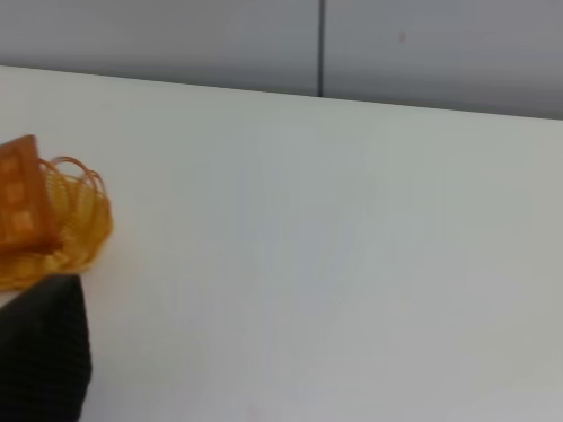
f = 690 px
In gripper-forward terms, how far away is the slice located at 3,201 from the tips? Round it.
approximately 0.35 metres
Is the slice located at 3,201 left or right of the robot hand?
left
